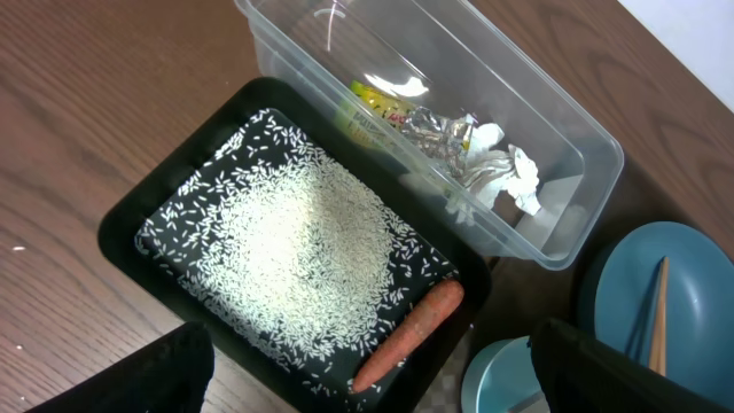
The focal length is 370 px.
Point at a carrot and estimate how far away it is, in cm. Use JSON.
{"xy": [439, 303], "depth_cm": 32.3}
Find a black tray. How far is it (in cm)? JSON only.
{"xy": [266, 93], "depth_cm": 32.2}
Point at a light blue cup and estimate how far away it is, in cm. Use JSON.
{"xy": [500, 383], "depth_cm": 30.7}
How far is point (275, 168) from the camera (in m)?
0.33
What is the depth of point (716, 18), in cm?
43.6
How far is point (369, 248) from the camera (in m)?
0.34
